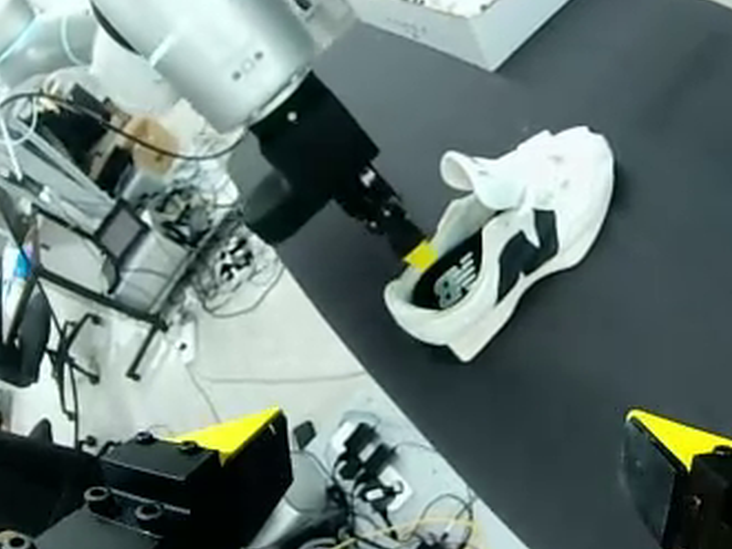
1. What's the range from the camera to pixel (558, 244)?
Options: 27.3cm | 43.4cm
43.4cm
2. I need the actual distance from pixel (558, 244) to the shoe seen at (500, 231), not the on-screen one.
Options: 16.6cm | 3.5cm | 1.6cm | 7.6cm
7.6cm
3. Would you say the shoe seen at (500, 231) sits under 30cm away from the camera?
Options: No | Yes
No
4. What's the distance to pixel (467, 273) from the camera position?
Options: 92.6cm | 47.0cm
47.0cm
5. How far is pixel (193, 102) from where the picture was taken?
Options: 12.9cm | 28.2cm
28.2cm
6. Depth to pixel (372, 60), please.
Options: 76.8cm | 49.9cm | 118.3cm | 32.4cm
76.8cm
